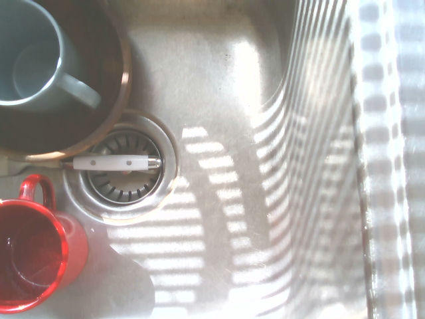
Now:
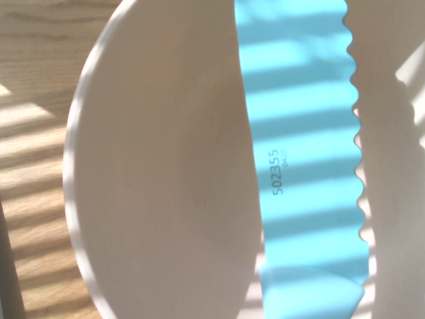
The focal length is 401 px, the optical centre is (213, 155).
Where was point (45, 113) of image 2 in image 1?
out of view
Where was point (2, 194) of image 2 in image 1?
out of view
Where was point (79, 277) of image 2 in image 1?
out of view
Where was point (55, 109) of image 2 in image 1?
out of view
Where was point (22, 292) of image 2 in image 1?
out of view
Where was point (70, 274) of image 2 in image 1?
out of view
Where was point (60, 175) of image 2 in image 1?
out of view
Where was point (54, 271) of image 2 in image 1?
out of view
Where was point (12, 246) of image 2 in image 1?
out of view
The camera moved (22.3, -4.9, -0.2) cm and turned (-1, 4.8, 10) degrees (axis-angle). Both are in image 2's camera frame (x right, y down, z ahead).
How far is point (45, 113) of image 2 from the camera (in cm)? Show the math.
Match in image 1: out of view, so can't triangulate
Depth ≈ 23.2 cm
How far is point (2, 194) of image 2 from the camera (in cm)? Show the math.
Match in image 1: out of view, so can't triangulate
Depth ≈ 22.8 cm
